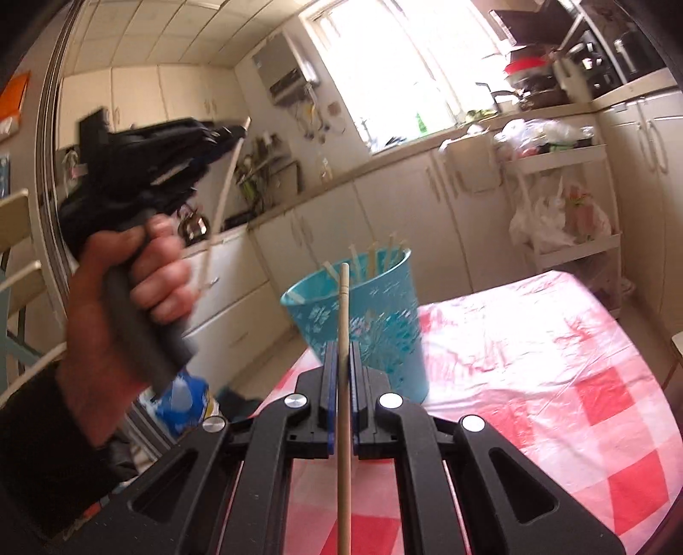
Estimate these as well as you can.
(1) distance camera the spot at column 478, row 378
Use a full sentence.
Solution: In camera coordinates, the spot at column 478, row 378 has a depth of 10.0 in.
(2) Estimate depth: the spot at column 328, row 328. Use a full sentence.
Solution: The camera is separated from the spot at column 328, row 328 by 8.7 in.
(3) Quick one: how much further out is the spot at column 488, row 273 than the spot at column 474, row 364? Use a full sentence.
Solution: The offset in depth of the spot at column 488, row 273 relative to the spot at column 474, row 364 is 27.7 in.
(4) Estimate the camera's range to the spot at column 323, row 221. Use a full sentence.
Solution: The spot at column 323, row 221 has a depth from the camera of 49.9 in.
(5) Distance of the spot at column 266, row 357 from camera < 100 in? Answer yes or no.
Solution: yes
(6) The spot at column 507, row 387 is how far from the camera? Use a full sentence.
Solution: Along the camera's viewing axis, the spot at column 507, row 387 is 8.6 in out.
(7) Not the pixel distance, the real one: how far is the spot at column 478, row 378 from the spot at column 266, row 357? Use a full sentence.
Solution: The spot at column 478, row 378 and the spot at column 266, row 357 are 56.0 in apart.
